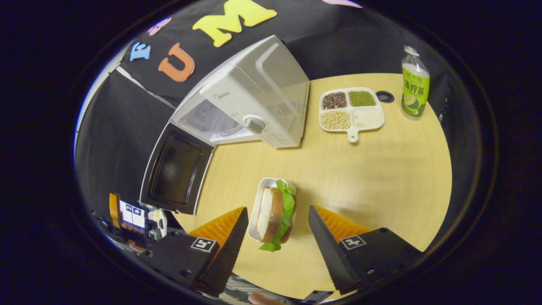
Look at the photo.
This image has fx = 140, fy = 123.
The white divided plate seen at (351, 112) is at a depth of 0.266 m.
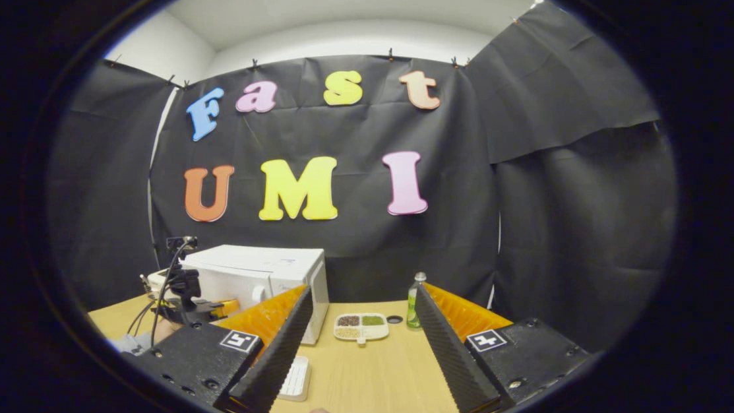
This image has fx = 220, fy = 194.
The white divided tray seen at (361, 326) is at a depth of 0.541 m.
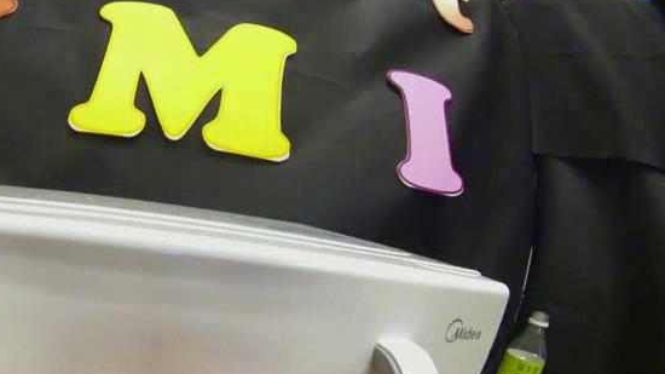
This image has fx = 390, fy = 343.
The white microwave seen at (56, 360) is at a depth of 0.083 m.
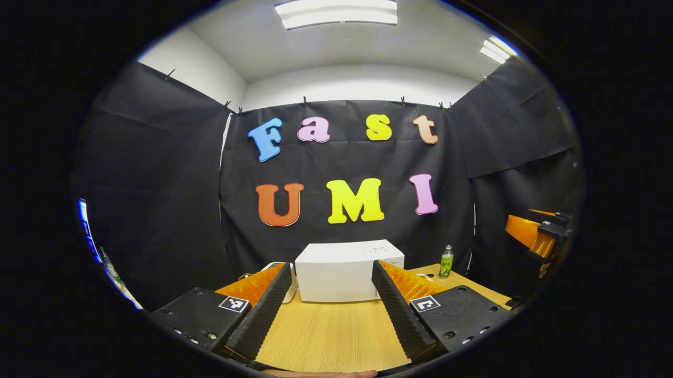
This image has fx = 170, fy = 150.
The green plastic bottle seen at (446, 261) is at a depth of 0.608 m.
